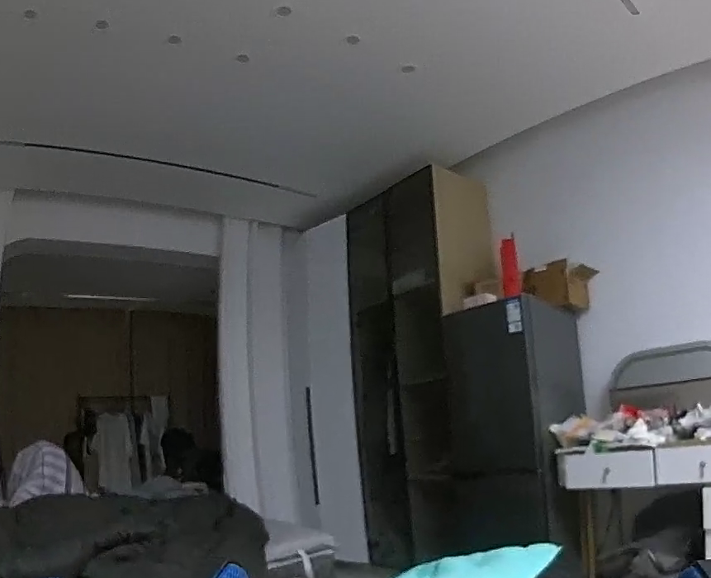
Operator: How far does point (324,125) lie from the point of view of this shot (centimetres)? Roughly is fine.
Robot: 260 centimetres
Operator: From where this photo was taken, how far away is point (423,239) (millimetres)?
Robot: 2690 millimetres
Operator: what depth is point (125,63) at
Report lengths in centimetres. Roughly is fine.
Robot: 192 centimetres
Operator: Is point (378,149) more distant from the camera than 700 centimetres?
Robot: no
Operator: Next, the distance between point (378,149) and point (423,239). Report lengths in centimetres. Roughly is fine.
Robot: 62 centimetres
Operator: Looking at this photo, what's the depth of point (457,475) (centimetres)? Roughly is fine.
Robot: 210 centimetres
